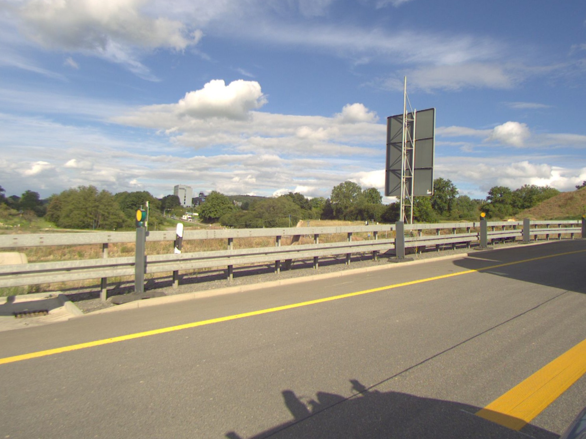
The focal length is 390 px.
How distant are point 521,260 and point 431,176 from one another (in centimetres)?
382

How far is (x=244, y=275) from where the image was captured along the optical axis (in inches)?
354

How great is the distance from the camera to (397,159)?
15.0 meters

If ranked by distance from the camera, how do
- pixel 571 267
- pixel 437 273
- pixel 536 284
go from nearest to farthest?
pixel 536 284 < pixel 437 273 < pixel 571 267

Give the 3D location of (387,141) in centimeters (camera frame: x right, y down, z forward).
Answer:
(365, -291, 1510)

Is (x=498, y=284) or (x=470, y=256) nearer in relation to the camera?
(x=498, y=284)

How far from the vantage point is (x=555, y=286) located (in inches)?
322

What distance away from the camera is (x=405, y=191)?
14.5 m

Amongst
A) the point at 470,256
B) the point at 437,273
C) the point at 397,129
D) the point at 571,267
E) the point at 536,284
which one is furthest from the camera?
the point at 397,129

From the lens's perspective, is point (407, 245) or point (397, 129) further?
point (397, 129)

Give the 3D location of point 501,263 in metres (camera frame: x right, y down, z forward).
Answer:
(6.25, 1.27, 11.90)

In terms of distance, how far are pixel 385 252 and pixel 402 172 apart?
287 centimetres

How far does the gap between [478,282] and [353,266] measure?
10.4 feet

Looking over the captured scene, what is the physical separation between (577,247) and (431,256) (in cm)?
877

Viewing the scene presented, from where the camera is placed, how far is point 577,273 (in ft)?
32.6

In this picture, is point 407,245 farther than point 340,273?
Yes

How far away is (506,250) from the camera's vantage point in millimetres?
15912

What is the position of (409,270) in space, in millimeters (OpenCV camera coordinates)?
(3045, 1289, 10365)

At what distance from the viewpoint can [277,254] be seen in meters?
8.93

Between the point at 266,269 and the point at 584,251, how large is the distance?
13.4m

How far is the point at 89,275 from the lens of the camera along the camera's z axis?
6227 mm

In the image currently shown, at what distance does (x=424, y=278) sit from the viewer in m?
9.17

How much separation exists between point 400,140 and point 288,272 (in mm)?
7971
